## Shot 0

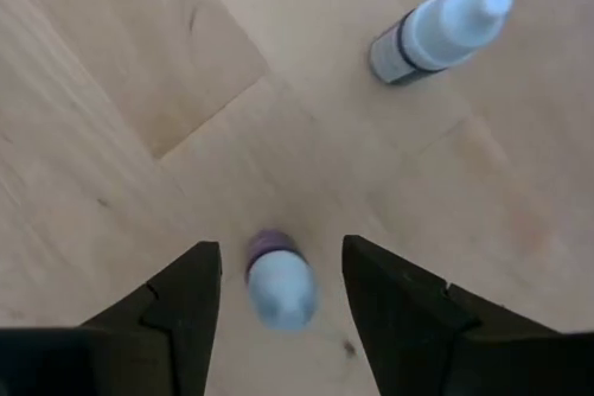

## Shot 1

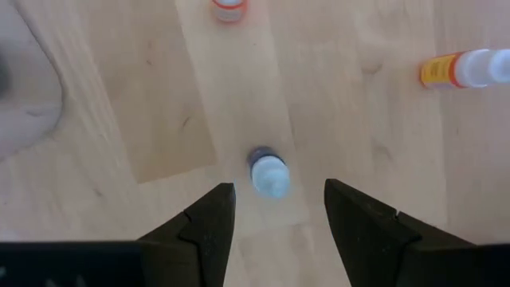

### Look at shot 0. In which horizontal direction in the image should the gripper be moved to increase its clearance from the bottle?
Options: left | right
left

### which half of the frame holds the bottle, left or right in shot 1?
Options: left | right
right

